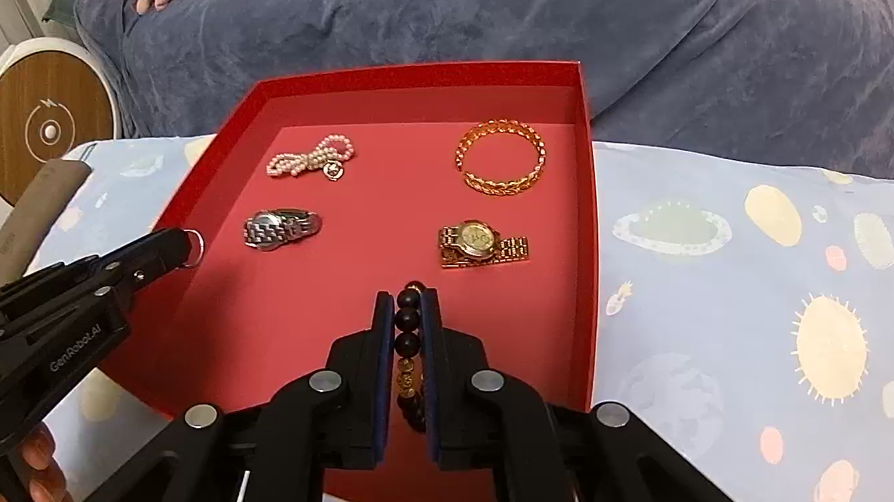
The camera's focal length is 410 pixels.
viewer distance to the red tray: 21.4 cm
the gold watch at column 473, row 243 measured width: 2.2 cm
lens-to-gold watch at column 473, row 243 distance: 19.8 cm
line length the red tray at column 224, row 332 to the gold watch at column 473, row 243: 15.3 cm
the silver watch at column 271, row 228 depth value: 24.2 cm
